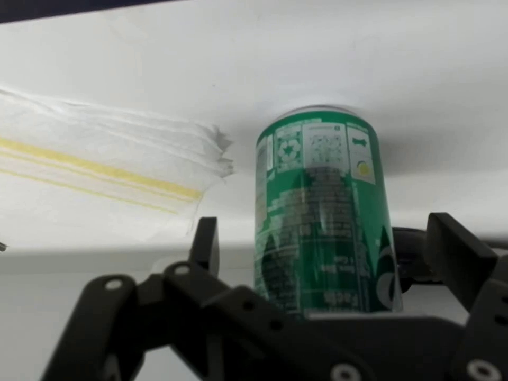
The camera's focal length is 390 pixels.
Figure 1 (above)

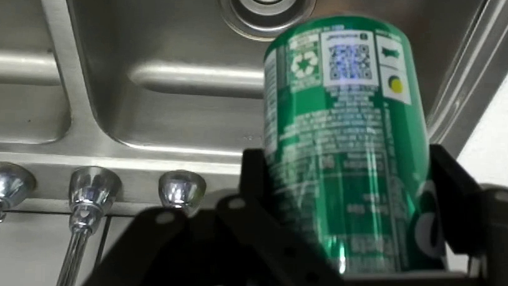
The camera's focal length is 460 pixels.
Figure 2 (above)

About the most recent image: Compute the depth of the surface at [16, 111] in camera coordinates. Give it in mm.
Its depth is about 542 mm.
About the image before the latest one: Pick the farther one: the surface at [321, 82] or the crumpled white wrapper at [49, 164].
Probably the crumpled white wrapper at [49, 164].
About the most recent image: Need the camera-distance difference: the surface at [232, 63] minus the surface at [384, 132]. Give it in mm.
Roughly 442 mm.
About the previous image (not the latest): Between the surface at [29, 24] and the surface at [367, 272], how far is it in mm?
About 146 mm.
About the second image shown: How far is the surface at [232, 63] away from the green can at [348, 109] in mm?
It's about 453 mm.
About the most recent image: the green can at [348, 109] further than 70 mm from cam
yes
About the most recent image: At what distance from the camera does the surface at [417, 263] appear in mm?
It's roughly 128 mm from the lens.
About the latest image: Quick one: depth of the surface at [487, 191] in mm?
That's 122 mm.
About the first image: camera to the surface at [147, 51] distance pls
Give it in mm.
That's 140 mm.
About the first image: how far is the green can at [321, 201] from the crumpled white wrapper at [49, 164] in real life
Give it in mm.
About 155 mm.
